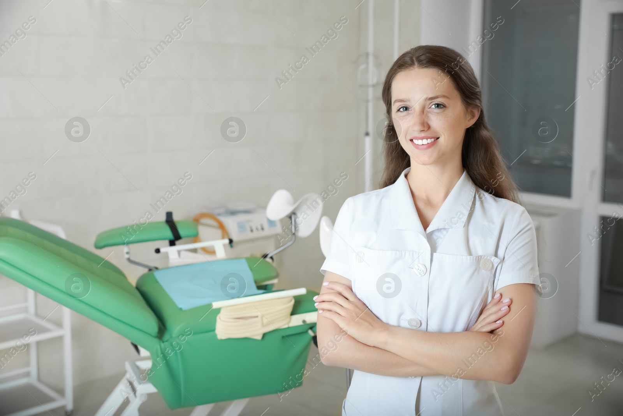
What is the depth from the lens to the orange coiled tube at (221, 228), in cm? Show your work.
Opposite edges: (210, 213), (210, 254)
Real size parallel to the image plane ≈ 24.0 cm
Apparent size = 254 - 213 = 41 px
Focal length ≈ 550 px
Distance = focal length * real size / apparent size = 550 * 24.0 / 41 = 322.0 cm
